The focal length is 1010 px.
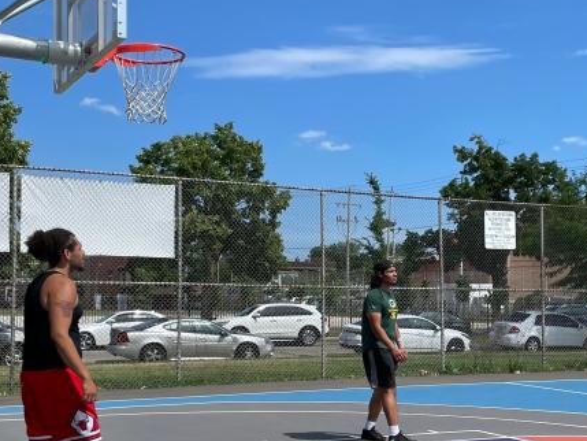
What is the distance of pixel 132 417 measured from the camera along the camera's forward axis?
13.4 meters

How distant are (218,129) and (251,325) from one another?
30104 millimetres

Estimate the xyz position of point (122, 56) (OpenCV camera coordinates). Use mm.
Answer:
(-1816, -1738, 11249)

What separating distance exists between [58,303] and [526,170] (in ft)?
115

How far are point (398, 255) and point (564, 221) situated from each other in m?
4.21

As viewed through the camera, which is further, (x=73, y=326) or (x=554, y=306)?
(x=554, y=306)

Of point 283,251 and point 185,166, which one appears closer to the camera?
point 283,251

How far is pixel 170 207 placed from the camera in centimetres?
1750

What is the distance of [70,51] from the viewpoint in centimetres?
842

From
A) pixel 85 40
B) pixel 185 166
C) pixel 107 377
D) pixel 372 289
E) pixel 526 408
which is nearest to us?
pixel 85 40

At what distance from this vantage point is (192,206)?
704 inches

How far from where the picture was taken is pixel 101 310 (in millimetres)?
18426

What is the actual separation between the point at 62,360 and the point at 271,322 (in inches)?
509

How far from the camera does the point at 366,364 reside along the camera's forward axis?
1089 centimetres

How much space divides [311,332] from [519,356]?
192 inches

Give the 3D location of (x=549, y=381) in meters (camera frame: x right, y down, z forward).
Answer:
(4.92, 3.08, 19.01)

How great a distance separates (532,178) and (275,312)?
23048 millimetres

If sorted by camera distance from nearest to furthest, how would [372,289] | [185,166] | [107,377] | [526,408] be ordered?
[372,289], [526,408], [107,377], [185,166]

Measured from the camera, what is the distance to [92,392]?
20.7 feet

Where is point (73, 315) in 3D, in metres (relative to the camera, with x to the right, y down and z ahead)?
(-1.36, 0.60, 6.41)

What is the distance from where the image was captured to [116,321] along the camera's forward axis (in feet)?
60.7

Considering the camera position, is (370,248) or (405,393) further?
(370,248)

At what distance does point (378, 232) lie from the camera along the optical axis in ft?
64.7
